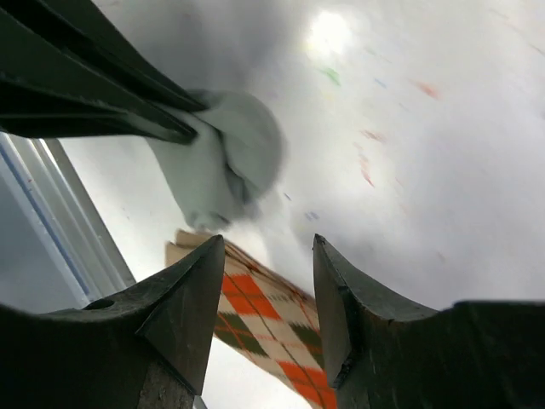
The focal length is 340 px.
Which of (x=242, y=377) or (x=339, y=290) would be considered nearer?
(x=339, y=290)

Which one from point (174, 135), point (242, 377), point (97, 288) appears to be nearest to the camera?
point (174, 135)

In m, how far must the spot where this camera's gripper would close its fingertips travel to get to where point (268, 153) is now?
0.048

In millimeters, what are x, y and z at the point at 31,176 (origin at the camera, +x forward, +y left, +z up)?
(284, 213, 22)

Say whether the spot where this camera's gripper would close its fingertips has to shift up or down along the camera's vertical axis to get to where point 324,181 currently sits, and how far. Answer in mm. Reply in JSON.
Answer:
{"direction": "up", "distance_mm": 29}

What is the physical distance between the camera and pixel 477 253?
14.2 cm

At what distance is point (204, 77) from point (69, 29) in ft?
0.229

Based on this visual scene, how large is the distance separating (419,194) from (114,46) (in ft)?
0.439

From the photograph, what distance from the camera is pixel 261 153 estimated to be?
172 millimetres

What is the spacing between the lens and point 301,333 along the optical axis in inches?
7.73

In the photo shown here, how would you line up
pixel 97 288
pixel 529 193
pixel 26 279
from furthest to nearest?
1. pixel 26 279
2. pixel 97 288
3. pixel 529 193

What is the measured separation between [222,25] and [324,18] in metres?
0.050

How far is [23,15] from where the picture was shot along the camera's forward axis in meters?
0.097

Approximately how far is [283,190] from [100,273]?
21.3 cm

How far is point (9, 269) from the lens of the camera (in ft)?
1.294

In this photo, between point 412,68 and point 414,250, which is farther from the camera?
point 414,250

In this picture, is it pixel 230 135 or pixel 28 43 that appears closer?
pixel 28 43

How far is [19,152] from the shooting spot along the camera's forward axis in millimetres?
279

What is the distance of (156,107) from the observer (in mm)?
141

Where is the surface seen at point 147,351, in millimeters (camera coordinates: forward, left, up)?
(67, 27, -30)

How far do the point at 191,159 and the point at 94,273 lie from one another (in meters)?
0.204

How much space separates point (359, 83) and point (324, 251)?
0.233ft

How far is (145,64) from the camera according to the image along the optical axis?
13.3cm

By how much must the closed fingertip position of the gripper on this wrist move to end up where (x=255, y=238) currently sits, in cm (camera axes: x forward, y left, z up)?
(4.8, 0.9, -0.2)

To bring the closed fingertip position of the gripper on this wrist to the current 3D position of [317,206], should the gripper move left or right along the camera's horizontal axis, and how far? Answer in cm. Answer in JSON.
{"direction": "right", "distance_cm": 2.4}

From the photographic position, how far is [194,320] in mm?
100

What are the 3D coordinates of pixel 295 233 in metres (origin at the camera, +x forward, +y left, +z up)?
(0.182, -0.008, -0.016)
